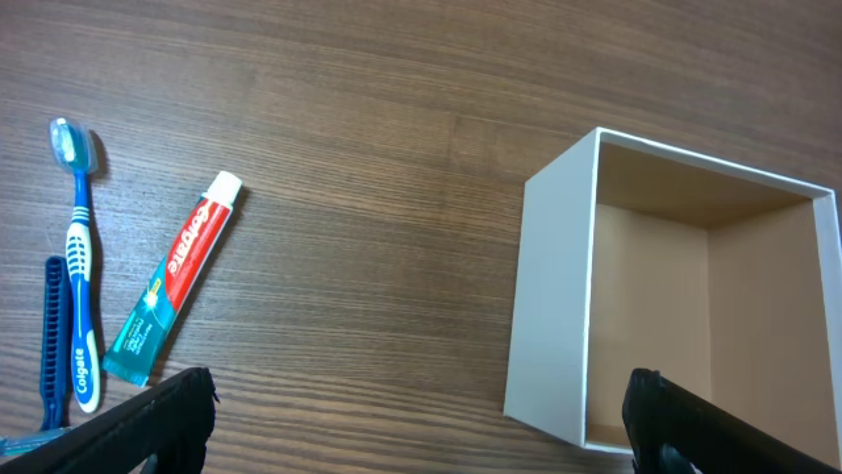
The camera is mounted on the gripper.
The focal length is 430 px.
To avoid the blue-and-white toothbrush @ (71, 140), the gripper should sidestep right.
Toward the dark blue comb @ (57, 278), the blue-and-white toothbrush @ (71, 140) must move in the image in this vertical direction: down.
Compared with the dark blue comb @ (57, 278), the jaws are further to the right in the image.
